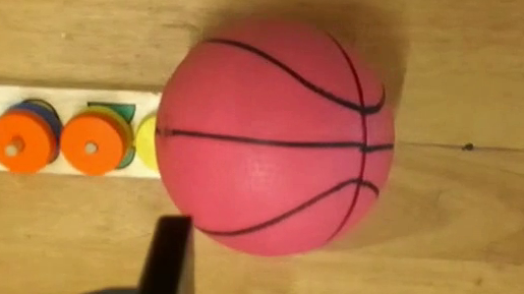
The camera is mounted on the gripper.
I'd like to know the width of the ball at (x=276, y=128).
11.0cm

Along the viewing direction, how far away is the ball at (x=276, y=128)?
32.0cm

